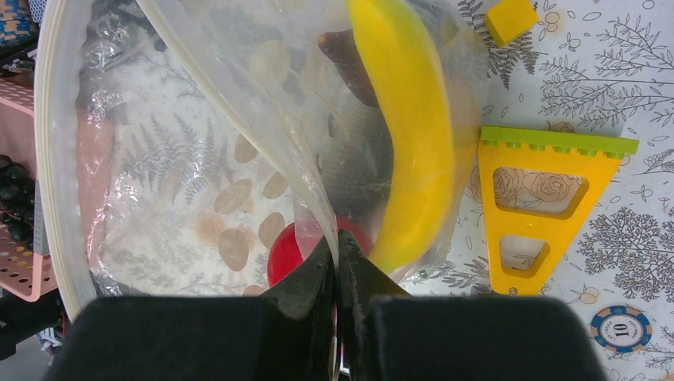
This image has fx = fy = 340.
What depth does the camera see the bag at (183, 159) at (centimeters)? That's 36.9 centimeters.
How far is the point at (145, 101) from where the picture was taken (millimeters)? The depth is 368 millimeters.
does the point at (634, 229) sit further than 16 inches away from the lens no
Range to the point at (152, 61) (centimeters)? Close to 35.5 centimeters.
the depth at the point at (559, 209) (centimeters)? It's 27.0 centimeters away.
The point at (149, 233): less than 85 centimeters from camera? yes
